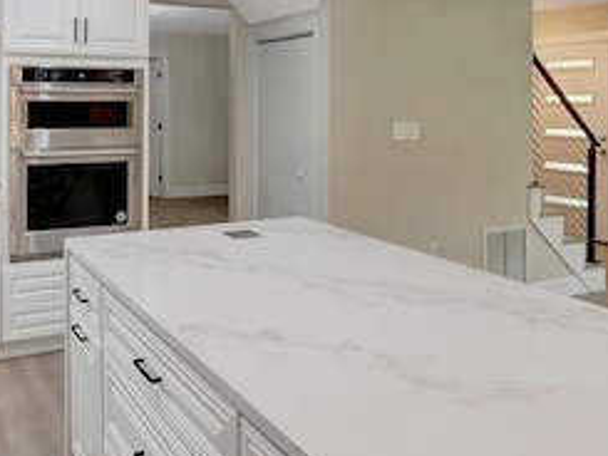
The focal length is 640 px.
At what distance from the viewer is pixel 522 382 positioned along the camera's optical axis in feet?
4.10

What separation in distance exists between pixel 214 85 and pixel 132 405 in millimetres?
7300

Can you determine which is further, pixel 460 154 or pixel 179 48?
pixel 179 48

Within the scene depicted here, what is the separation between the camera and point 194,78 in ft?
27.5

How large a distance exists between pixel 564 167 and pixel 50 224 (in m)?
5.18

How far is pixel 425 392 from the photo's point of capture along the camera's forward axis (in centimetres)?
119

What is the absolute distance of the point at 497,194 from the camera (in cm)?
481

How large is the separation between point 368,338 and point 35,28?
2713mm

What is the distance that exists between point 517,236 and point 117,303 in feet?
12.3

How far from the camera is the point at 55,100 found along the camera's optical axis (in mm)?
3335

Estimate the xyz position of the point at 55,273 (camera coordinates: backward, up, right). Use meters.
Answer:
(-3.49, -0.24, -1.39)

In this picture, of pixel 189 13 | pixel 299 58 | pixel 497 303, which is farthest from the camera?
pixel 189 13

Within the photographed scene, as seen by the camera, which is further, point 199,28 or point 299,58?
point 199,28

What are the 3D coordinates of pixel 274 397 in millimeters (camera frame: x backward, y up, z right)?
(-1138, -270, -61)

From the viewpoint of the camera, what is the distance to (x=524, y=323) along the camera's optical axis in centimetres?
156

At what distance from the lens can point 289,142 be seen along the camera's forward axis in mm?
4368

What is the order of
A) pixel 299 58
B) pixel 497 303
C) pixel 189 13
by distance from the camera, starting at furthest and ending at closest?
pixel 189 13 → pixel 299 58 → pixel 497 303

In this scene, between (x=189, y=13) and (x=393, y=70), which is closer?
(x=393, y=70)

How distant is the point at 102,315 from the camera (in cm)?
192

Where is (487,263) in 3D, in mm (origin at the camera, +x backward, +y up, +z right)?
(-4864, -196, 1237)

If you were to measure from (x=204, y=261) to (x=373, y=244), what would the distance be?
0.64 metres

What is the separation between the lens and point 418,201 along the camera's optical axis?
4.43 m

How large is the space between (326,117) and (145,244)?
2.05 metres
